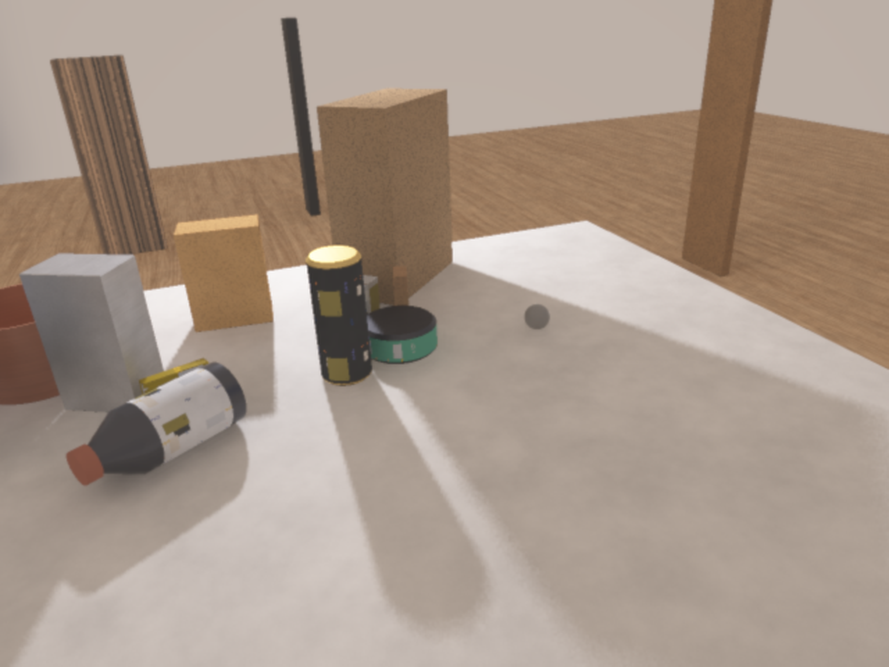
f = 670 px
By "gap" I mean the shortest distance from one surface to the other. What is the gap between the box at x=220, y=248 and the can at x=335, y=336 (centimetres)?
14.9
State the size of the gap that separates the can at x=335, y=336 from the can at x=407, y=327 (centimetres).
0.9
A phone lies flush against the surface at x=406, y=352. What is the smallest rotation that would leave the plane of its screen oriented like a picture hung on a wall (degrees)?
0
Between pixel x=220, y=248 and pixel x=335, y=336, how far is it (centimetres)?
21.9
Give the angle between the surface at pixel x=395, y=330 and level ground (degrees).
2
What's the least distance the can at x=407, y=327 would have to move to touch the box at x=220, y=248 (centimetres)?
13.7
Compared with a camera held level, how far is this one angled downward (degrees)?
26
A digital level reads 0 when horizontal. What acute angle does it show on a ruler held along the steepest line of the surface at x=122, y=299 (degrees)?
90
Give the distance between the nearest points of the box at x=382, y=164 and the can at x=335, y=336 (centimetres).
15.1
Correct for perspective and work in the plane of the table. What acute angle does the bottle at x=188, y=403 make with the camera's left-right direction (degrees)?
53
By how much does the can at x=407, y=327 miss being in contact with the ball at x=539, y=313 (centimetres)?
10.5
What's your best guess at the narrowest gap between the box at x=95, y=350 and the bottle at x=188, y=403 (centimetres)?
5.1
